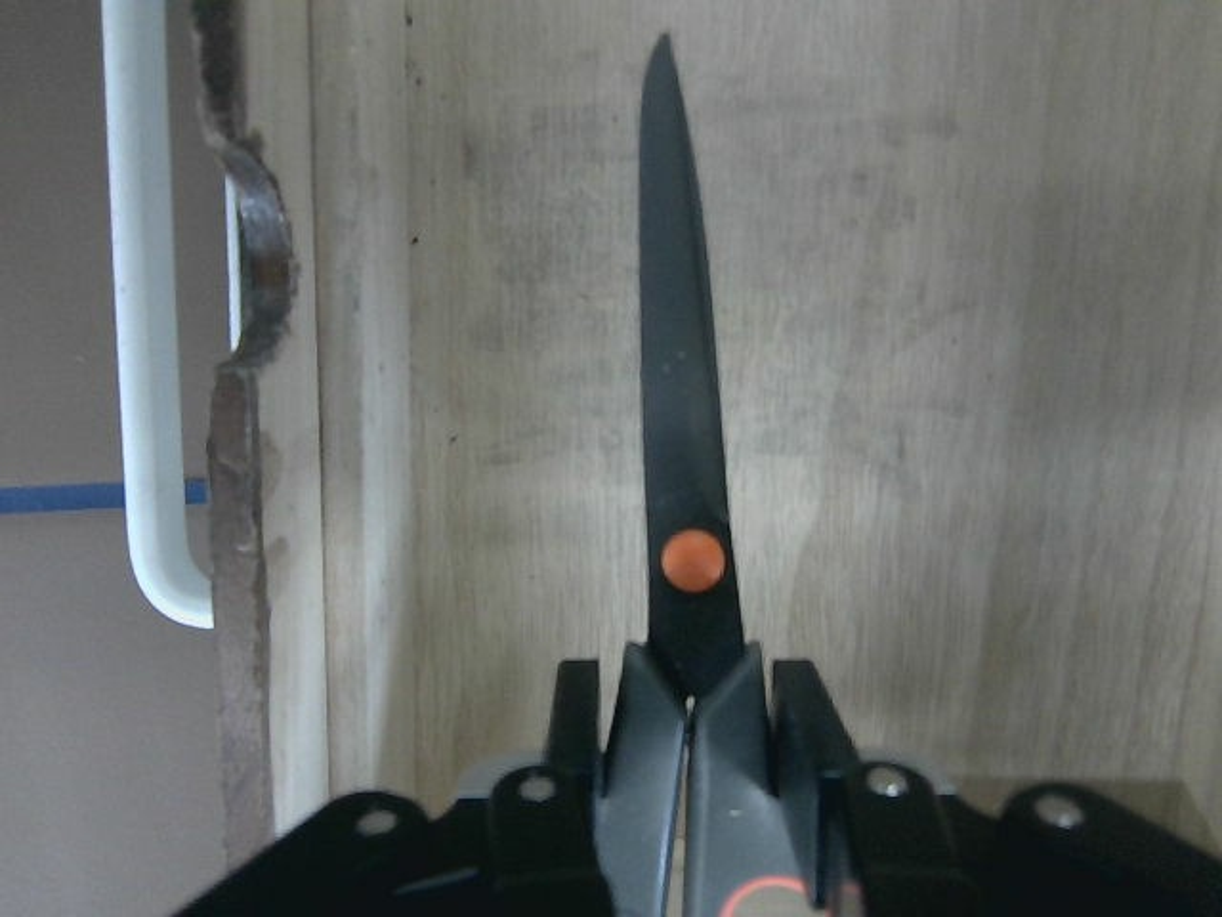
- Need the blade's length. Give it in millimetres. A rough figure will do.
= 106
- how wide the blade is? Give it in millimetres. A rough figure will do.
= 11
